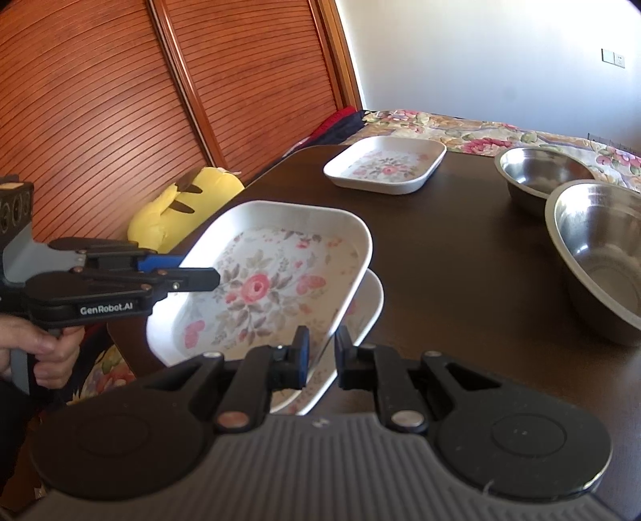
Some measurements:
Which sits closer to the camera, the spot at 163,156 or the spot at 114,326, in this frame?

Looking at the spot at 163,156 and the spot at 114,326, what sits nearer the lens is the spot at 114,326.

Find a yellow plush toy and give the pixel.

188,200

